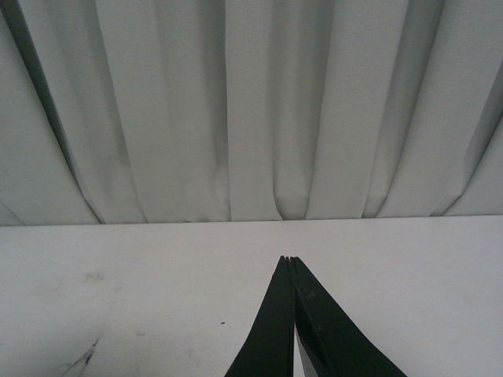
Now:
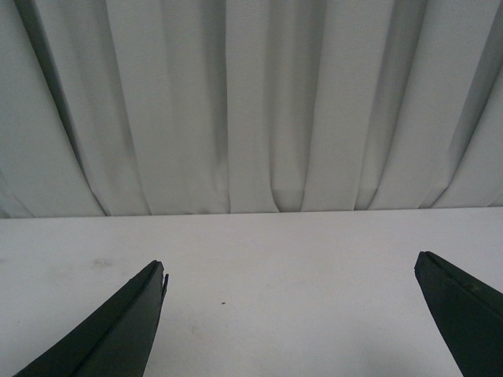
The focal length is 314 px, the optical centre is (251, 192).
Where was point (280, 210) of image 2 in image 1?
[283, 218]
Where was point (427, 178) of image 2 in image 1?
[440, 185]
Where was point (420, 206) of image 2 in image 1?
[431, 214]
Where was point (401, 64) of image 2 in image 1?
[415, 63]
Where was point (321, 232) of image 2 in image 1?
[327, 243]
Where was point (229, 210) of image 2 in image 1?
[229, 218]
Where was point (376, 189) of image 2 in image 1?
[385, 196]
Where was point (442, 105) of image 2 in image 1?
[459, 108]
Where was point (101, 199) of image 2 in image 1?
[95, 207]
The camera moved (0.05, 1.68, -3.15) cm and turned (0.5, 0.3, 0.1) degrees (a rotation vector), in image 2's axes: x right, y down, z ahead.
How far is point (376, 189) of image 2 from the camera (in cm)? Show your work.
Same point in image 1: (385, 196)
Lens distortion: small
With the camera's turn undone = (385, 196) rotated by (-0.5, -0.3, -0.1) degrees = (383, 198)
Shift in y = 198 - 189 = 9 px, too small to triangulate
Depth ≈ 55.6 cm
